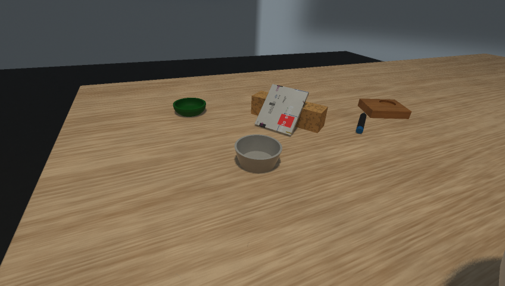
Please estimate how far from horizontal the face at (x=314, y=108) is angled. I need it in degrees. 1 degree.
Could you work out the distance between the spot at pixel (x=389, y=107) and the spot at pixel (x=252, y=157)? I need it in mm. 308 millimeters.
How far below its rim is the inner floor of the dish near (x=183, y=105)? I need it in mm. 13 millimeters.
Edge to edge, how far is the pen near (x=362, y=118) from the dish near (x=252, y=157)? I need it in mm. 159 millimeters.
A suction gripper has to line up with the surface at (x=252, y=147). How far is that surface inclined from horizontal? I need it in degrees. 73 degrees.
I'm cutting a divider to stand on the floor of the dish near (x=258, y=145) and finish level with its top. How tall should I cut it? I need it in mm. 22 millimeters.
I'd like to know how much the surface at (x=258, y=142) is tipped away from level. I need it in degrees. 75 degrees.
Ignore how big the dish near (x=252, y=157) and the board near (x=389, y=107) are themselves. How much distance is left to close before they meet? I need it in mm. 235 millimeters.
